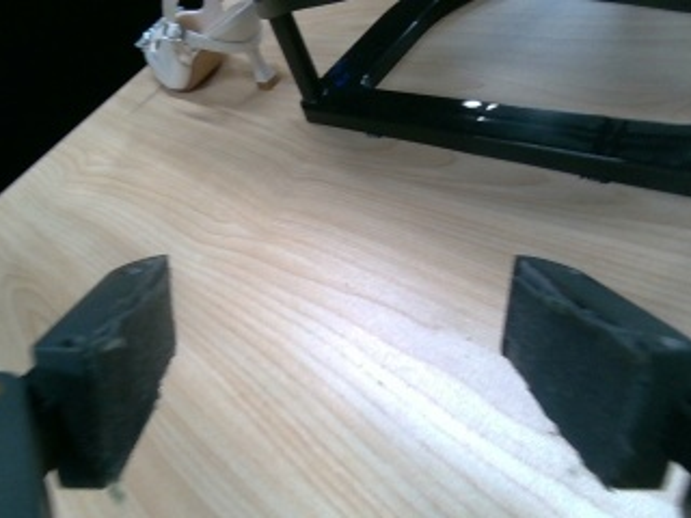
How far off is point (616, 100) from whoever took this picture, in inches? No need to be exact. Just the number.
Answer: 10
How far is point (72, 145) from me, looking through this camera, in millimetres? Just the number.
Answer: 464
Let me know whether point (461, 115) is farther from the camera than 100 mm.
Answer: Yes
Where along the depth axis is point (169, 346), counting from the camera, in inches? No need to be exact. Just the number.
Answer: 3
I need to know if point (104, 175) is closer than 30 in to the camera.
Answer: Yes
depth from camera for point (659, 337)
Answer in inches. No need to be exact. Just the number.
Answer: 3
